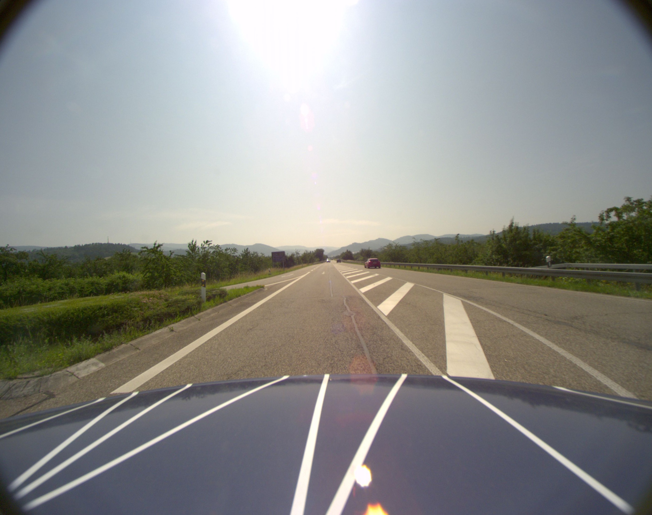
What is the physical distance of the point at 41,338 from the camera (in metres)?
4.13

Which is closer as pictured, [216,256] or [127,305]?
[127,305]

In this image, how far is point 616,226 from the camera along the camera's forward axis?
10506 mm

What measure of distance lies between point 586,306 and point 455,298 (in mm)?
3499

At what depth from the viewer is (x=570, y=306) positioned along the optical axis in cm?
676

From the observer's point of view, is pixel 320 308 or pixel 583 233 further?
pixel 583 233

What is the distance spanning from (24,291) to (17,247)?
2870 centimetres

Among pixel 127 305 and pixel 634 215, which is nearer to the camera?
pixel 127 305

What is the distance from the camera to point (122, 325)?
16.2ft

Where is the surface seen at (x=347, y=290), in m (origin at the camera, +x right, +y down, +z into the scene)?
(1.13, 1.69, 12.73)

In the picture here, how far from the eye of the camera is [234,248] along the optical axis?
41417 mm

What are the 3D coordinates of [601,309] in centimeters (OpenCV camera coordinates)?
(770, 139, 644)

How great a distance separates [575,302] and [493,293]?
2.58 metres

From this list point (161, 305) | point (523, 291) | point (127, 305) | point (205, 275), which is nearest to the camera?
point (127, 305)

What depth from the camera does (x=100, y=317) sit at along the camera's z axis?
4.73m

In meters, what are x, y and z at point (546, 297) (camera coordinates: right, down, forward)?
(8.15, 1.39, 8.51)

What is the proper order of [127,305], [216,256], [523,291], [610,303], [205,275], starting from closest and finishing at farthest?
[127,305]
[610,303]
[523,291]
[205,275]
[216,256]

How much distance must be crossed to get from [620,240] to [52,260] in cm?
5131

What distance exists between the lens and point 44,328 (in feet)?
13.7

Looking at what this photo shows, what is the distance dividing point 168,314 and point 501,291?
42.1 ft

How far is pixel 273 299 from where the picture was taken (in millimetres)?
10204

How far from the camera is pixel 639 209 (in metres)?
9.75

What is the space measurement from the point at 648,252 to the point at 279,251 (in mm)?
37431
